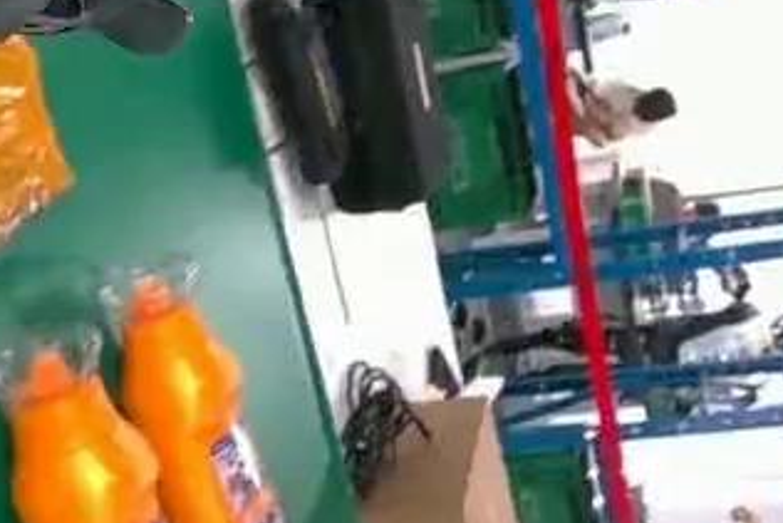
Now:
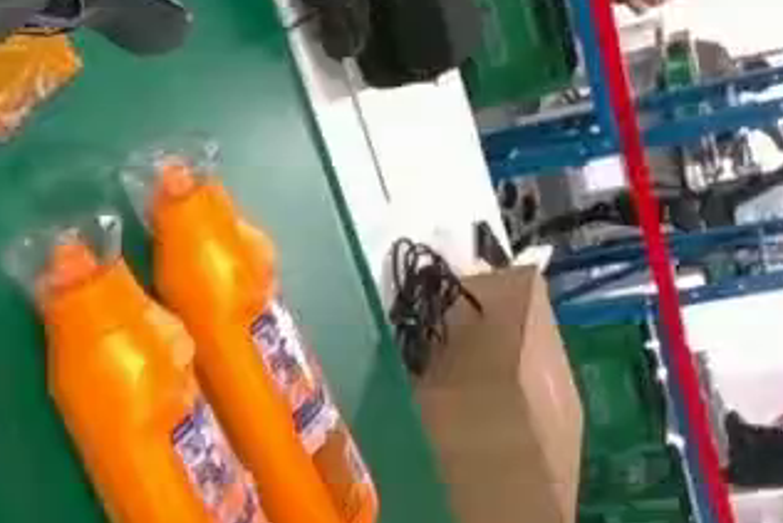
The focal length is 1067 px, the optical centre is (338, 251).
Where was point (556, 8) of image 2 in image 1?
[519, 140]
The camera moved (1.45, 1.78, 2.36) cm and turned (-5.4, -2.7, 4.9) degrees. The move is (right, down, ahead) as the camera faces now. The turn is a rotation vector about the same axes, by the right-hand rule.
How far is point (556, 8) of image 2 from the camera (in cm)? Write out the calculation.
Same point in image 1: (519, 140)
Lens distortion: small
With the camera's turn undone = (519, 140) rotated by (5.4, 2.7, -4.9) degrees = (560, 18)
Shift in y = 18 − 8 = 10 px
Pixels from centre = 18 − 251 = -233 px
Depth = (focal length × move down − pixels from centre × move ahead) ÷ shift = (1067 × 1.78 − (-233) × 2.36) ÷ 10 = (1899.26 − (-549.88)) ÷ 10 = 2449.14 ÷ 10 = 244.9 cm
